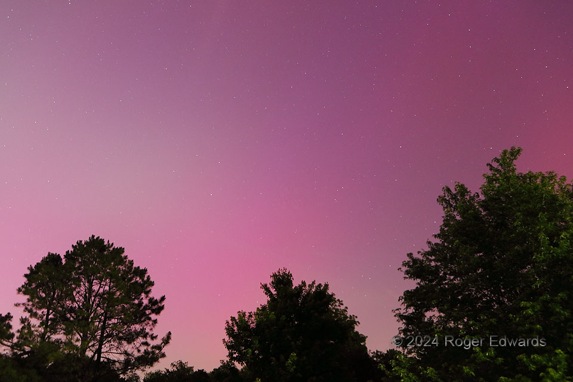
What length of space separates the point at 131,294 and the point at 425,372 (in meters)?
30.0

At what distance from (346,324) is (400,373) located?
34.2 feet

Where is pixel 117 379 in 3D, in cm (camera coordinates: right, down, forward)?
(-1565, 1748, 3841)

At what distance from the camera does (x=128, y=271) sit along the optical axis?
140ft

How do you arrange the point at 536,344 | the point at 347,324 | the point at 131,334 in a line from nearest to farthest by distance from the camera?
the point at 536,344
the point at 347,324
the point at 131,334

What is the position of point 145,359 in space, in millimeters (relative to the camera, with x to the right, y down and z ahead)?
(-13623, 16342, 40094)

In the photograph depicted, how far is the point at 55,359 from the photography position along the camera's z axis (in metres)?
34.0

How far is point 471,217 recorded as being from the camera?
27.4 metres

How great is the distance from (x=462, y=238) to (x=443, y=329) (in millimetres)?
5900

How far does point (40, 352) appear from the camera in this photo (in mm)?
33469

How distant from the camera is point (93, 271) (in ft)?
131

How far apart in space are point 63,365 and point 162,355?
9238mm

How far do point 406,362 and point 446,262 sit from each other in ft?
24.5

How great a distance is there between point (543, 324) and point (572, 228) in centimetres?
527

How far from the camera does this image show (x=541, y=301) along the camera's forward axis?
21875 millimetres

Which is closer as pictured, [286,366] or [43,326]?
[286,366]

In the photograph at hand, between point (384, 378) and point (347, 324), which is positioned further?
point (347, 324)

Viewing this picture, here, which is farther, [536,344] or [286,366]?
[286,366]

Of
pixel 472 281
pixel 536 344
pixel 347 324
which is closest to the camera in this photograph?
pixel 536 344

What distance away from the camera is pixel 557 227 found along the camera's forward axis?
23016 millimetres

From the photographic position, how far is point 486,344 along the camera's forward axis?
22906mm

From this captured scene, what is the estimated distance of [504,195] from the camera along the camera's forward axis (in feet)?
87.5

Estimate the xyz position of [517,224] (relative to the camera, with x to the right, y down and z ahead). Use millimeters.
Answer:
(13496, 1973, 24203)
